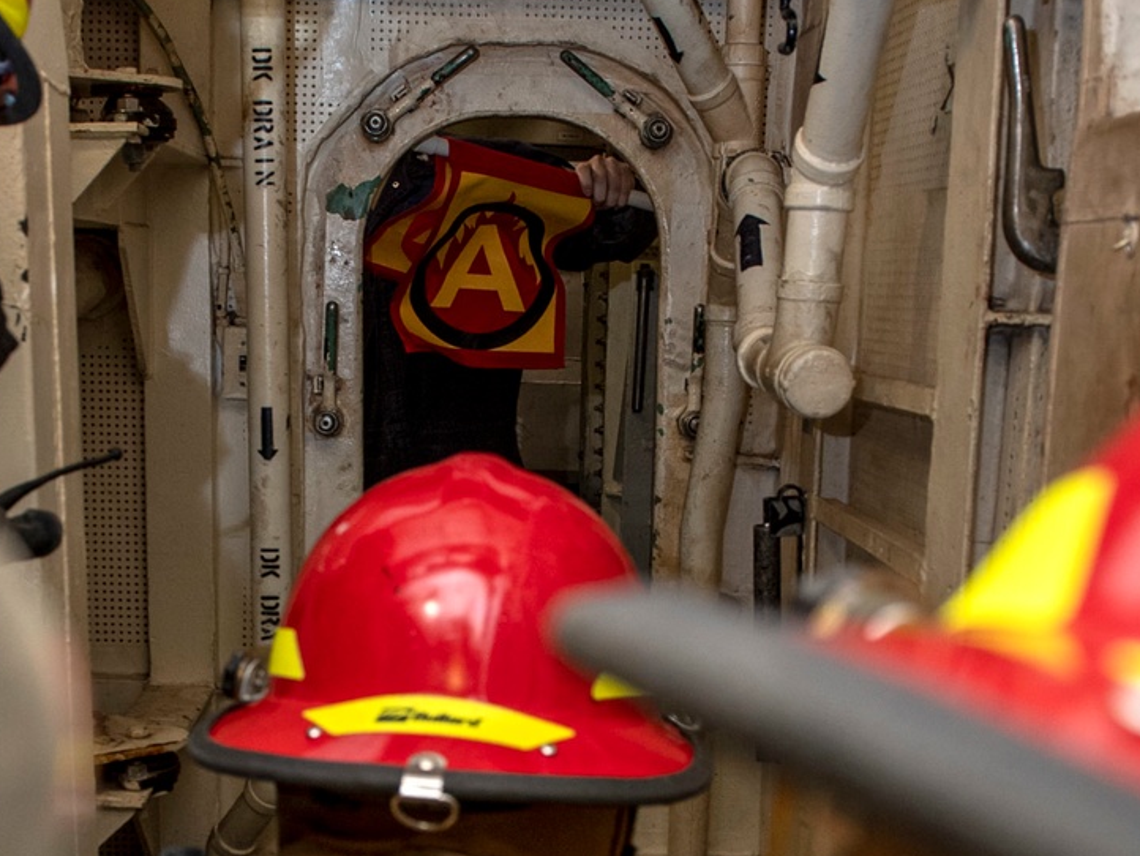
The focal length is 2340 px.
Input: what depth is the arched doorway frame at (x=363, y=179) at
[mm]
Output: 4587
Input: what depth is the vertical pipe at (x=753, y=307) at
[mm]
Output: 4152
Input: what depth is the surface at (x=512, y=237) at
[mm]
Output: 5220
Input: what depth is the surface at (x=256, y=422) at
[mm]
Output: 4505
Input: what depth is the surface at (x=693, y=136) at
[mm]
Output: 4540
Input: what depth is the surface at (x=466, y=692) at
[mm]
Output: 2294
